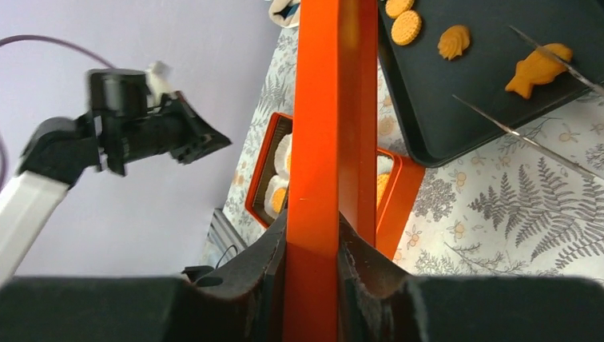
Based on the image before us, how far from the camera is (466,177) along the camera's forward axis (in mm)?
391

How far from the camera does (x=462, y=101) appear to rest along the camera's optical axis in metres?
0.408

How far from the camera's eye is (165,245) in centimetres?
90.2

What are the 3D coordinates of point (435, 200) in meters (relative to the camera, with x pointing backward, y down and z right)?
(-0.419, 0.037, 0.164)

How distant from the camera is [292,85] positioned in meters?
0.725

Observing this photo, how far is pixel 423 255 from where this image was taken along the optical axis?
42.1 centimetres

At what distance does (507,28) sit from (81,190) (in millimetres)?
828

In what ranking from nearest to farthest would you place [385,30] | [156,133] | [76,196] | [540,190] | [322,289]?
[322,289] → [540,190] → [156,133] → [385,30] → [76,196]

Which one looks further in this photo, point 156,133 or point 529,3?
point 156,133

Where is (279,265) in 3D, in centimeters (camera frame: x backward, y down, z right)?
(-9.2, 2.5, -0.6)

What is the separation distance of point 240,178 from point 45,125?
457mm

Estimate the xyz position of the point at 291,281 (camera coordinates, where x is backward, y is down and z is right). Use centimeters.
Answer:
(-10.0, 3.2, -0.3)

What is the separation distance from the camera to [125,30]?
2.264 ft

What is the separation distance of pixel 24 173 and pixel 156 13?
443 mm

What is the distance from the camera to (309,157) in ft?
0.358

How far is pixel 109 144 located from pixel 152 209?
447 millimetres

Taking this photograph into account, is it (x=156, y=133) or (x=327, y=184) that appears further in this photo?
(x=156, y=133)

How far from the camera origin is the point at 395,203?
1.392 ft

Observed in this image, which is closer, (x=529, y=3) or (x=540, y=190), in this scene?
(x=540, y=190)

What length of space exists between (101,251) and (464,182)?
806 millimetres

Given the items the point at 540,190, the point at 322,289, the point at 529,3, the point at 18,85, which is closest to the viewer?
the point at 322,289

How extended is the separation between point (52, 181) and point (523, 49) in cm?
55.8

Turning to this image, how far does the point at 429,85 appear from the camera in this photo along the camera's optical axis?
0.451m
